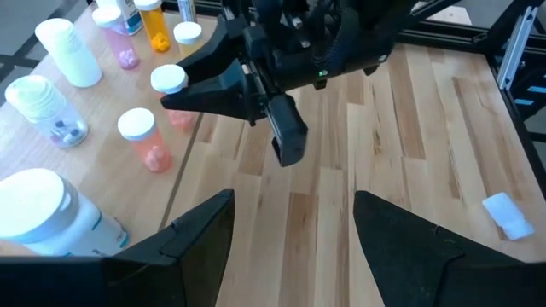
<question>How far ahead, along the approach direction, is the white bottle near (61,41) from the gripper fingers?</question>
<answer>179mm.</answer>
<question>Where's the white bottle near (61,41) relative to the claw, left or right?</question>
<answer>Left.</answer>
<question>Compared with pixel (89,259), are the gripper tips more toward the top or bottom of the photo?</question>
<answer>Top.</answer>
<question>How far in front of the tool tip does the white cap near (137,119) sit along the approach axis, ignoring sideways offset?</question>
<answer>106mm.</answer>
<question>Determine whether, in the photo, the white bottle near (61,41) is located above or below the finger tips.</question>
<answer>Above.</answer>
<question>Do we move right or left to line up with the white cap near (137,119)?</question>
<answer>Left.</answer>
